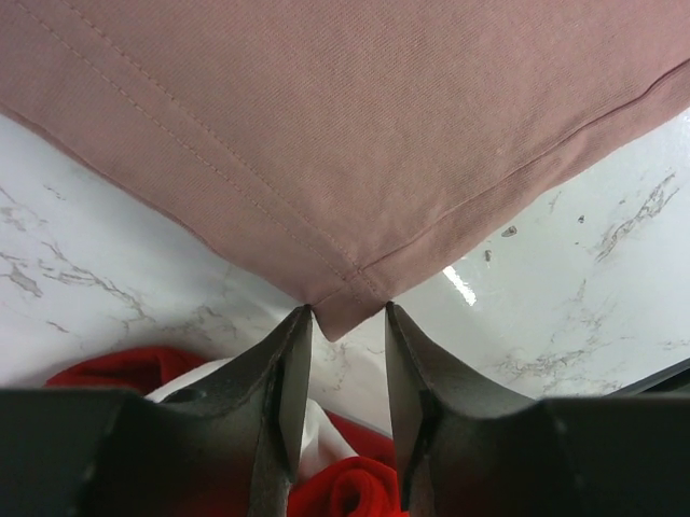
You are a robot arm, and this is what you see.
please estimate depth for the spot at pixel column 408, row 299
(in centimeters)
About 16.4 centimeters from the camera.
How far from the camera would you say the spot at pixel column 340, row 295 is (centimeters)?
The spot at pixel column 340, row 295 sits about 14.7 centimeters away.
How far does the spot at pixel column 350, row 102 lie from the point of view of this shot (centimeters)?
It's about 10.7 centimeters away.
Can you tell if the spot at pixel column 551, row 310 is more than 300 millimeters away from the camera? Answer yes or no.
No.
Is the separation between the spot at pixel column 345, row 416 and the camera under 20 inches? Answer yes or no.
Yes.
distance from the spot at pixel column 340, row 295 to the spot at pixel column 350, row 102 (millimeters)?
Straight line: 66 millimeters.
